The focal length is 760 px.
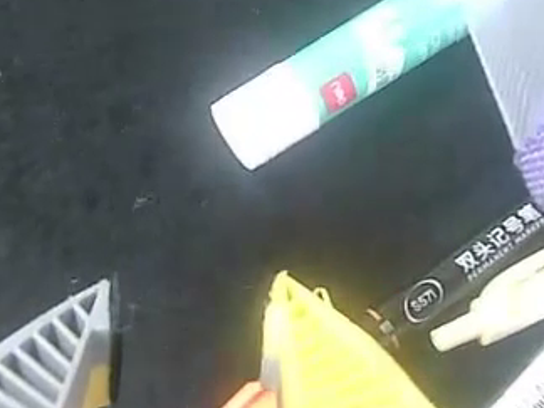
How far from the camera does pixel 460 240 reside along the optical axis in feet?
0.65

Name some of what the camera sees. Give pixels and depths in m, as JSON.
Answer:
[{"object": "cream pen", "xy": [534, 292], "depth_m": 0.185}, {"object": "black marker", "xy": [476, 266], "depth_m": 0.193}]

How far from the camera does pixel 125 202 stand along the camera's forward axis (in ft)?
0.68

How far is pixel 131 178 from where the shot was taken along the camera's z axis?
0.21m

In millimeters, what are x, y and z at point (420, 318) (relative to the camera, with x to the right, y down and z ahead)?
(35, 27, 190)

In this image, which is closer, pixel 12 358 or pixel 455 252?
pixel 12 358

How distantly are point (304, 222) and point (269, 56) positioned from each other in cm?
5.1

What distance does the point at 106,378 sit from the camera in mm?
116

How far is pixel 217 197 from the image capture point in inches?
8.07

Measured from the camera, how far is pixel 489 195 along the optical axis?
201mm

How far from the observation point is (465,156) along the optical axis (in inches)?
8.05

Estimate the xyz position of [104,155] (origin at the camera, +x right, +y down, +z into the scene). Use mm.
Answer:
(-47, -14, 211)

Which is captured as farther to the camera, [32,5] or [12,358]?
[32,5]

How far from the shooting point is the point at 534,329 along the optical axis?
0.19m

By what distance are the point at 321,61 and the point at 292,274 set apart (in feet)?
0.18

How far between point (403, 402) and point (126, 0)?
16.7cm
